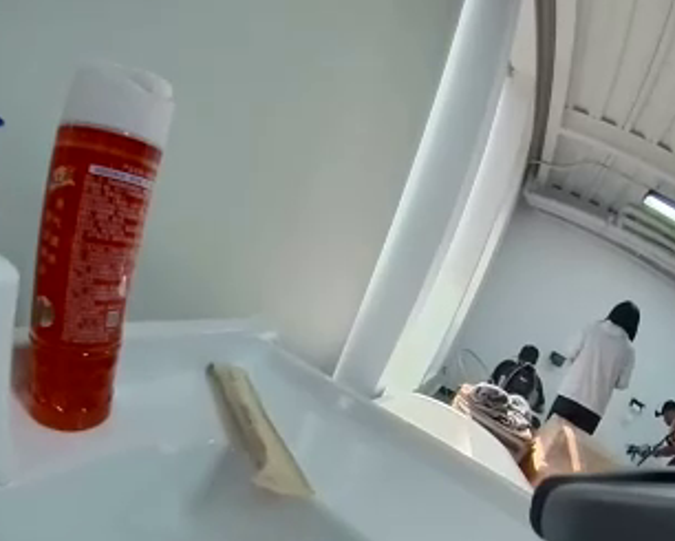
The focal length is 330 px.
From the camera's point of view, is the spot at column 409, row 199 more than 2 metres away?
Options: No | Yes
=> No
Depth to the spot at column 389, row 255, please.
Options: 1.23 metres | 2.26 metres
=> 1.23 metres
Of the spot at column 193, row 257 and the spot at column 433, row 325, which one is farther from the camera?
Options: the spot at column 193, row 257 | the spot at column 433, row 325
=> the spot at column 433, row 325
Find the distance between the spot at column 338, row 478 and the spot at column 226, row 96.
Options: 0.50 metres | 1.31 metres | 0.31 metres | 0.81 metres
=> 0.50 metres
